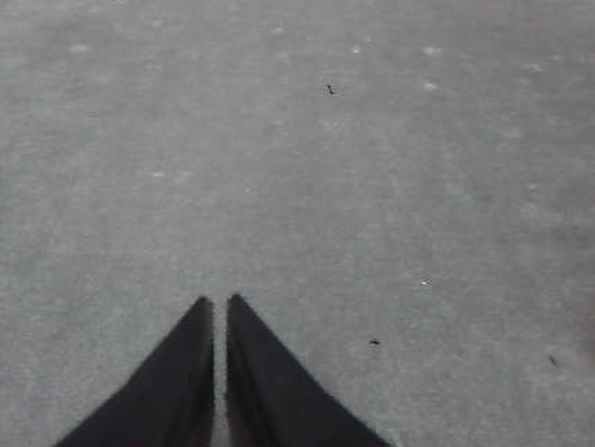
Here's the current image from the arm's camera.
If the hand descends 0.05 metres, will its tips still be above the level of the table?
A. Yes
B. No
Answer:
A
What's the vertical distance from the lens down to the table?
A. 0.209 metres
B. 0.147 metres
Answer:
A
